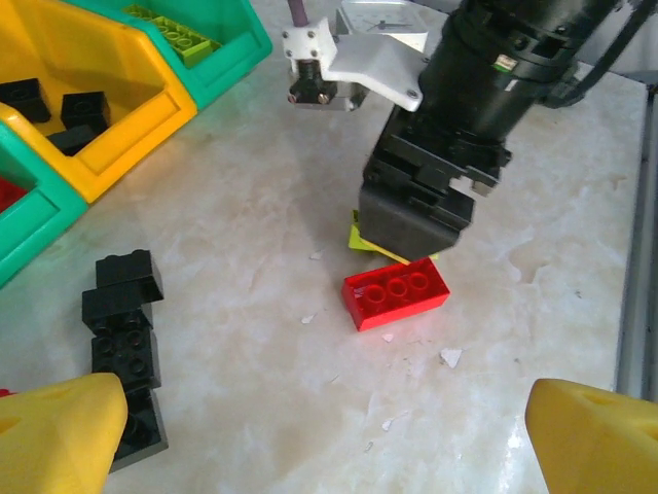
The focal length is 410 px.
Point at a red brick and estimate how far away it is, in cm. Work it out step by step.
Pixel: (396, 292)
Opposite edges: (345, 307), (441, 277)
Size in the image = sqrt((441 - 345)^2 + (307 - 277)^2) = 101 px
Real size ≈ 6.8 cm
Distance = focal length * real size / size in the image = 410 * 6.8 / 101 = 27.6 cm
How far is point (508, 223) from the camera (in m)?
0.34
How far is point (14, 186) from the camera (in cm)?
27.6
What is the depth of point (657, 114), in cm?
46.5
